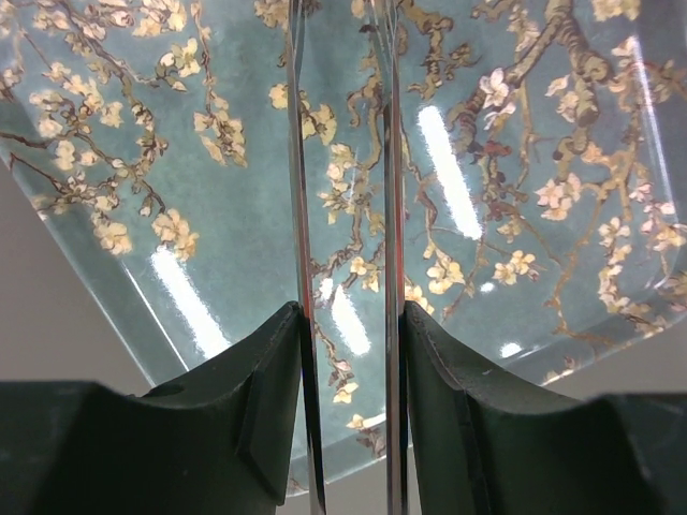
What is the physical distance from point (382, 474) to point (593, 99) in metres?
0.24

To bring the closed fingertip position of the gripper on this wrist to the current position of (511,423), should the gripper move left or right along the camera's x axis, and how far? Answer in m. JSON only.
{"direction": "right", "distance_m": 0.017}

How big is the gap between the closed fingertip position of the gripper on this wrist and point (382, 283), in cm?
7.7

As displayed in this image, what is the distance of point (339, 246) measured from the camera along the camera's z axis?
0.22 metres

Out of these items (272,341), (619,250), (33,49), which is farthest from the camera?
(619,250)

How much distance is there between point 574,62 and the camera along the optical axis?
0.679ft

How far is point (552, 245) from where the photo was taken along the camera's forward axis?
0.23 metres

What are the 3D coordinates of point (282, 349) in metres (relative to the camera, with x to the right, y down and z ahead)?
(-0.017, 0.023, 0.107)

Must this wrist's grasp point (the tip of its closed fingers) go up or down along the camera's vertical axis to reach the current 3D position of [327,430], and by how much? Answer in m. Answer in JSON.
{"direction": "down", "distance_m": 0.081}

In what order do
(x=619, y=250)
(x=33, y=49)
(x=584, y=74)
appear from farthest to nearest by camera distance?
(x=619, y=250) → (x=584, y=74) → (x=33, y=49)

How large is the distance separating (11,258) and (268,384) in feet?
0.62

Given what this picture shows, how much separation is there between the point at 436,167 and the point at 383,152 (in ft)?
0.09

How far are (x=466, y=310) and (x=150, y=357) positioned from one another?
0.557ft

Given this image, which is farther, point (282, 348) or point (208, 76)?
point (208, 76)

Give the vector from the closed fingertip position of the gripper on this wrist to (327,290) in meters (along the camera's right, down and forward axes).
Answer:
(-0.012, -0.002, 0.072)

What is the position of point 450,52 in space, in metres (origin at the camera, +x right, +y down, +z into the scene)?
(0.048, -0.098, 0.198)

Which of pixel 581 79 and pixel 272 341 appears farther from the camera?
pixel 581 79

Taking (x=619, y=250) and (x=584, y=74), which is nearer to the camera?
(x=584, y=74)

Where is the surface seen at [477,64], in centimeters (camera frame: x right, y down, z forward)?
(6.2, -9.3, 20.1)

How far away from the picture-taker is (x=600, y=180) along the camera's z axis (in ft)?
0.73

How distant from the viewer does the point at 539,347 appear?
246 millimetres

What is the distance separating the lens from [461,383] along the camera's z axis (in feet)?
0.26

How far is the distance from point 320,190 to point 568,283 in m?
0.15

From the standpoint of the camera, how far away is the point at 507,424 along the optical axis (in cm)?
4.7

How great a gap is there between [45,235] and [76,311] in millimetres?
41

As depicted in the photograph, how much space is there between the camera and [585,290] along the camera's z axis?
0.788 feet

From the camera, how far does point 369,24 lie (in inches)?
7.50
